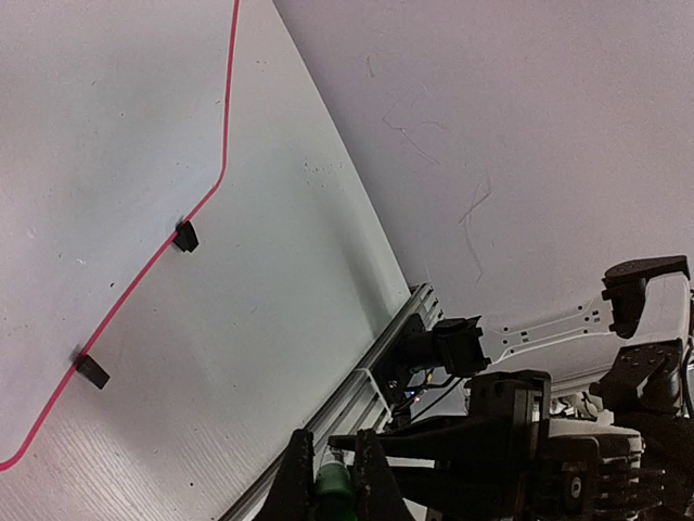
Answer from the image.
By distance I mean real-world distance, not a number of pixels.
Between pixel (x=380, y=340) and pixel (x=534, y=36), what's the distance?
~0.59 m
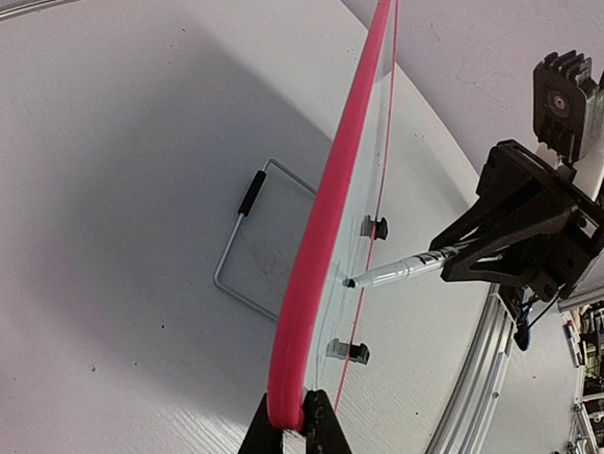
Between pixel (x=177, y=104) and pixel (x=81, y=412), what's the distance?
~0.31 m
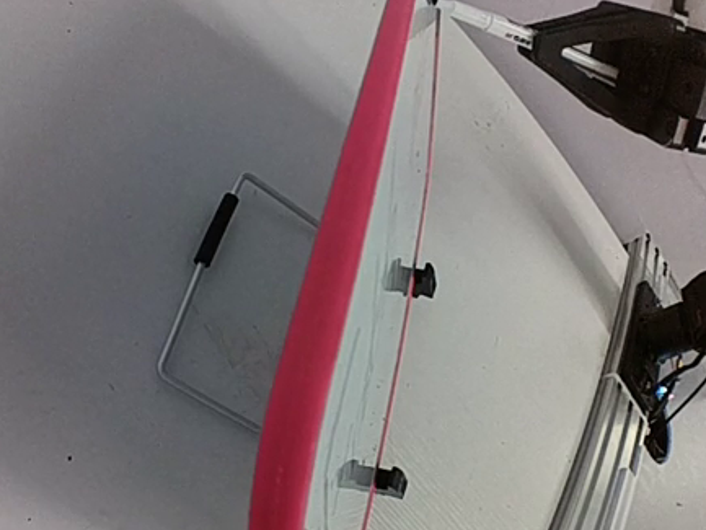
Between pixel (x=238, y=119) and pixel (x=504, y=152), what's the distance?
~0.36 m
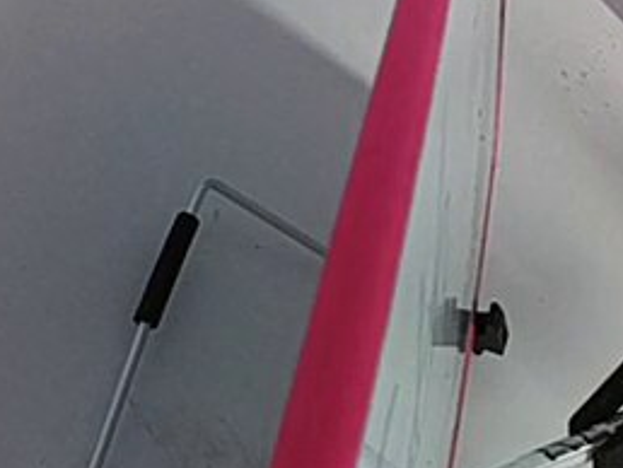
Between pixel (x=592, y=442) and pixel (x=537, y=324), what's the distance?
~0.21 m
